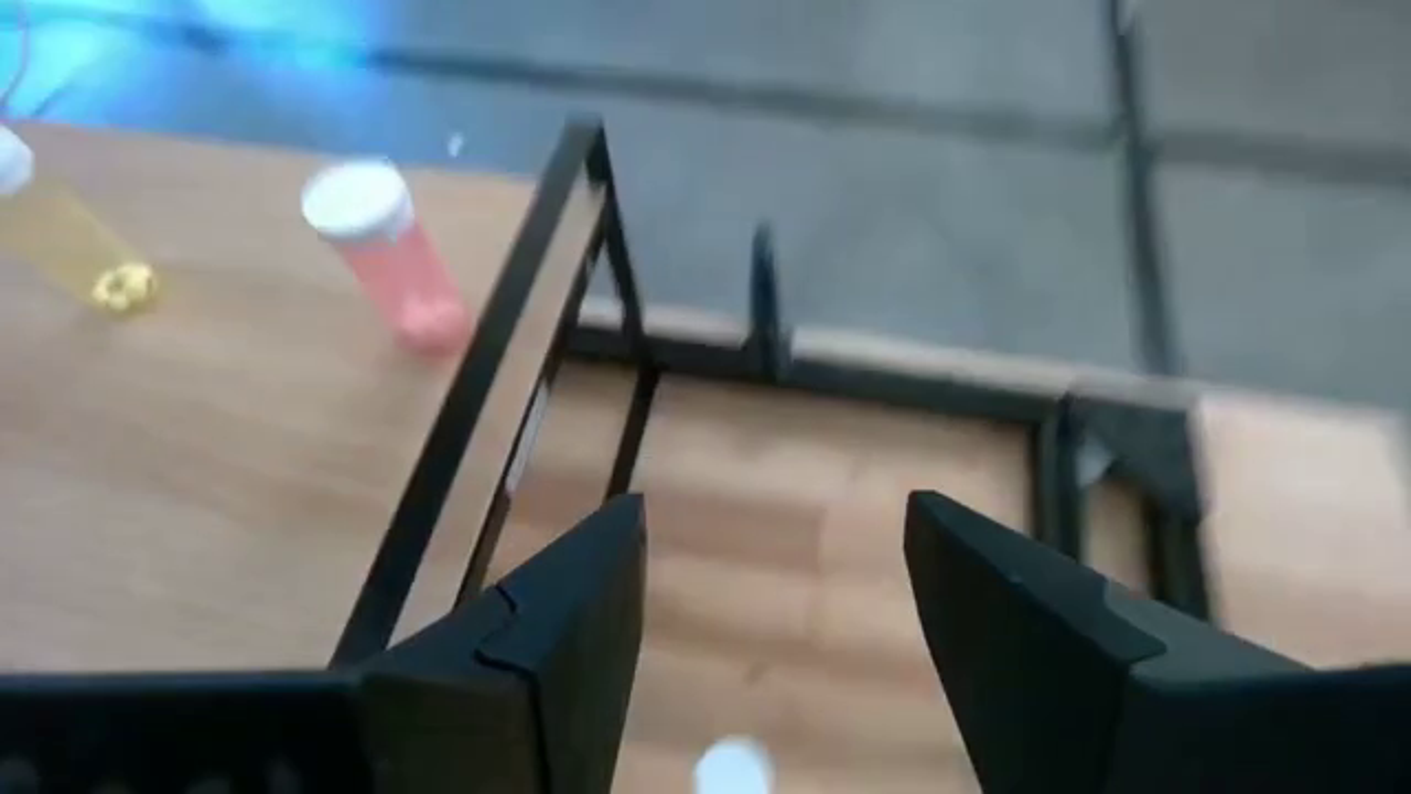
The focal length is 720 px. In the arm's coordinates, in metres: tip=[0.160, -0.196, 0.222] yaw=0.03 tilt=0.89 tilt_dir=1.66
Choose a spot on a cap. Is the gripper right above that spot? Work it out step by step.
Cap: pixel (356, 201)
Where the gripper would land: (781, 714)
Offset right in the image ≈ -0.109 m
Offset up in the image ≈ 0.100 m
Image right, in the arm's axes = (cos(yaw), sin(yaw)) = (cos(0.03), sin(0.03)) = (1.000, 0.030)
Image up, in the arm's axes = (-sin(yaw), cos(yaw)) = (-0.030, 1.000)
Move = offset right * image right + offset up * image up = -0.109 * (1.000, 0.030) + 0.100 * (-0.030, 1.000) = (-0.112, 0.097) m
Goal = tip + move = (0.160, -0.196) + (-0.112, 0.097) = (0.048, -0.099) m
Length of the move = sqrt((-0.112)^2 + 0.097^2) = 0.148 m
Lined up (within 0.02 m)? 0.148 >= 0.02, so no
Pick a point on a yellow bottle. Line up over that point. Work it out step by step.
Yellow bottle: pixel (56, 239)
Where the gripper would land: (781, 714)
Offset right in the image ≈ -0.228 m
Offset up in the image ≈ 0.118 m
Image right, in the arm's axes = (cos(yaw), sin(yaw)) = (cos(0.03), sin(0.03)) = (1.000, 0.030)
Image up, in the arm's axes = (-sin(yaw), cos(yaw)) = (-0.030, 1.000)
Move = offset right * image right + offset up * image up = -0.228 * (1.000, 0.030) + 0.118 * (-0.030, 1.000) = (-0.232, 0.111) m
Goal = tip + move = (0.160, -0.196) + (-0.232, 0.111) = (-0.072, -0.085) m
Length of the move = sqrt((-0.232)^2 + 0.111^2) = 0.257 m
Lined up to begin with (within 0.02 m)? 0.257 >= 0.02, so no
